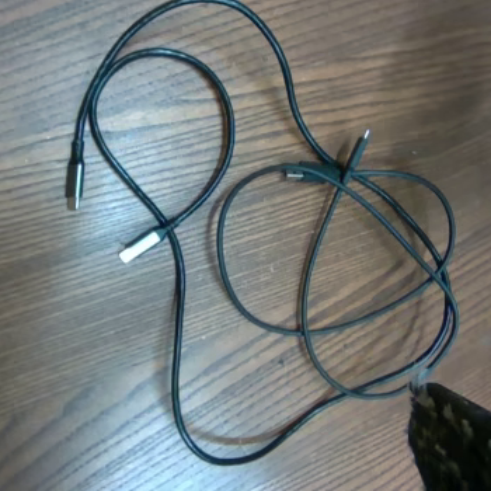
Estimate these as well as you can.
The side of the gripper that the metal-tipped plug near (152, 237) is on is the left.
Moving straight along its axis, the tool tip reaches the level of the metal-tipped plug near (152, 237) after 19.7 centimeters.
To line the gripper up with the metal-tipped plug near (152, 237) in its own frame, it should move 2.8 centimeters left and 5.8 centimeters down.
